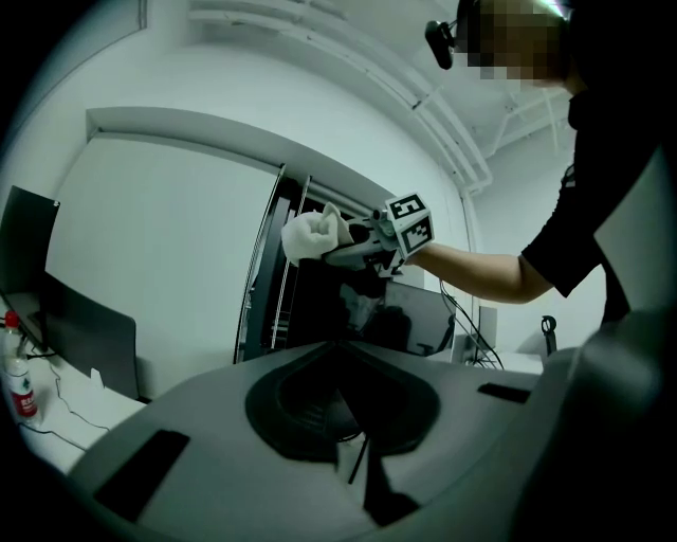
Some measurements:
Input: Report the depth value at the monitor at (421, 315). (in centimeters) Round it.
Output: 39 cm
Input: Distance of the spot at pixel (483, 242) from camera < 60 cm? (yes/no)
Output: no
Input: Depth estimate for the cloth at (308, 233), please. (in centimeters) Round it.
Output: 23 cm
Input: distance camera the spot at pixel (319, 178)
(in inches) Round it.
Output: 30 in
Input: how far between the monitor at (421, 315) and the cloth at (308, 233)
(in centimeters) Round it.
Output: 37 cm
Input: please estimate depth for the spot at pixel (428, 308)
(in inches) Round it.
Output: 16 in
